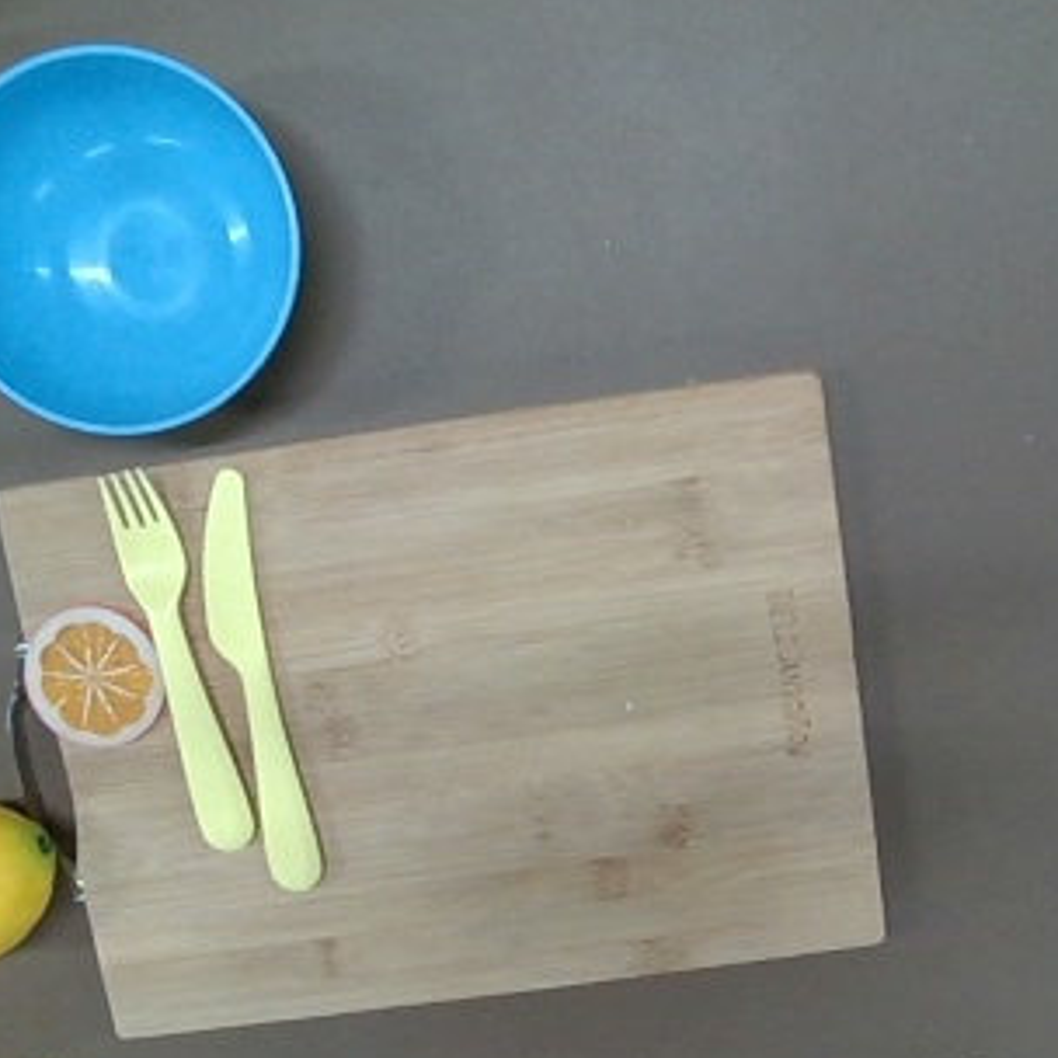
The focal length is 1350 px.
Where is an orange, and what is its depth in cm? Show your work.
Position in the image: (92, 662)
Opposite edges: (93, 607), (93, 746)
Size in pixels = 746 - 607 = 139 px
True size ~ 5.7 cm
Distance from the camera = focal length * true size / size in pixels = 1350 * 5.7 / 139 = 55.4 cm
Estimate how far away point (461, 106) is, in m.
0.52
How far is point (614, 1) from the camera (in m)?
0.52
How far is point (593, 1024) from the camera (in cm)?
58.3
